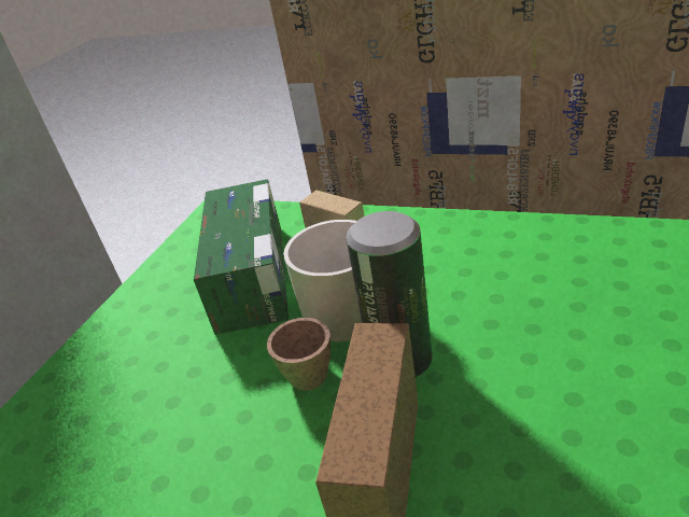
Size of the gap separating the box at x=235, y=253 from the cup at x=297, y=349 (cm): 5.2
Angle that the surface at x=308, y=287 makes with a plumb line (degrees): 1
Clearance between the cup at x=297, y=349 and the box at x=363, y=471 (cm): 3.5
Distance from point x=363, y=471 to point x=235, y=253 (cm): 27.6
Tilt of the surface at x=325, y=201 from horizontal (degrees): 0
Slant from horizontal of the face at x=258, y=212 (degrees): 0
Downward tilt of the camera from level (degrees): 35
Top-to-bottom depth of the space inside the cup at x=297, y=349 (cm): 4.0
